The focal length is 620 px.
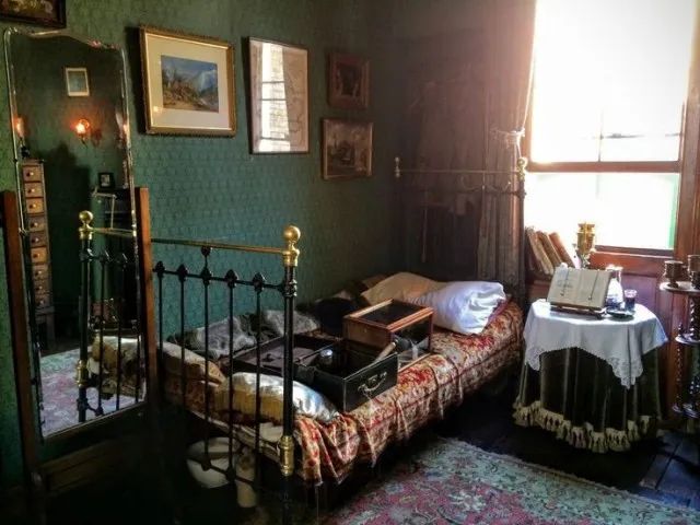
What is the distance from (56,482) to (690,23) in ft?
12.7

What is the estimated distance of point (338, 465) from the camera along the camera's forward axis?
2.47 m

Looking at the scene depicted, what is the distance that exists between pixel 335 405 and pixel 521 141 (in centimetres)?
232

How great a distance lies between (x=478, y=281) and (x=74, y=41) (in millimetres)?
2619

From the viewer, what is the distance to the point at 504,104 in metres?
3.94

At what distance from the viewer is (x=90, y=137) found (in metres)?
2.55

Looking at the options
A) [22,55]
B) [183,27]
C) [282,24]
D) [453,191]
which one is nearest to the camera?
[22,55]

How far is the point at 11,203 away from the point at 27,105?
548 mm

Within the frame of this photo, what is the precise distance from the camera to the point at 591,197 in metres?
3.96

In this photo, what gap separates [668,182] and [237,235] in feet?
8.29

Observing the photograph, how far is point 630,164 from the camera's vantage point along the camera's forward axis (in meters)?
3.71

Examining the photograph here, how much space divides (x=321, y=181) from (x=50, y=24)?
182 cm

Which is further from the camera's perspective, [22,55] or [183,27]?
[183,27]

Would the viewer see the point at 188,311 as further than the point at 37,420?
Yes

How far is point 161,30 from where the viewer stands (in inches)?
111

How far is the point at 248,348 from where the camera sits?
3.04 meters

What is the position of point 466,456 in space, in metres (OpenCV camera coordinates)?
(0.58, 0.97, 3.10)

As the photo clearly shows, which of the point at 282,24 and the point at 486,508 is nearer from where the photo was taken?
the point at 486,508

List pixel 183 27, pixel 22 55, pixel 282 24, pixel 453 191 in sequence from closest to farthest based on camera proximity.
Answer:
pixel 22 55 < pixel 183 27 < pixel 282 24 < pixel 453 191

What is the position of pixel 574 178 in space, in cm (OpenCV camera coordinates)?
(145, -54, 399)

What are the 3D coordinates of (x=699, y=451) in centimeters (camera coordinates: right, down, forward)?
(180, 97, 320)

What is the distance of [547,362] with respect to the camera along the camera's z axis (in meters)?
3.29

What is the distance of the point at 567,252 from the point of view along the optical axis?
153 inches
